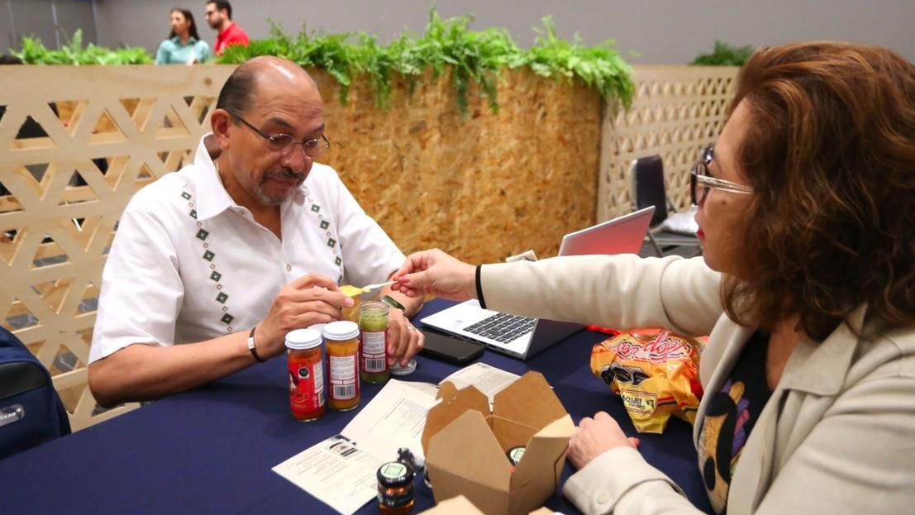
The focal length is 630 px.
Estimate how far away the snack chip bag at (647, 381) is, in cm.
135.6
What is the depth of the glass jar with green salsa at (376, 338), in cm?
146.8
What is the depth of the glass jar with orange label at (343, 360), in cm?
132.1
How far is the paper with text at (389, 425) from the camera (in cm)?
129.3
